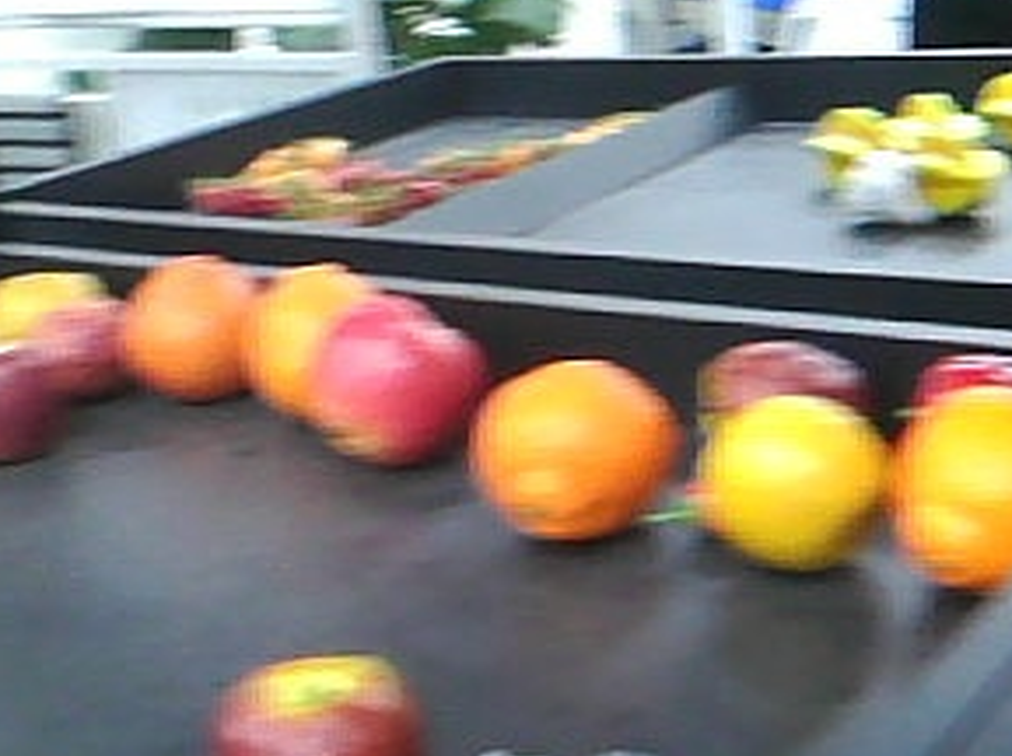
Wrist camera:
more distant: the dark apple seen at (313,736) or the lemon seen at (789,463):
The lemon
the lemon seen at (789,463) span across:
84 mm
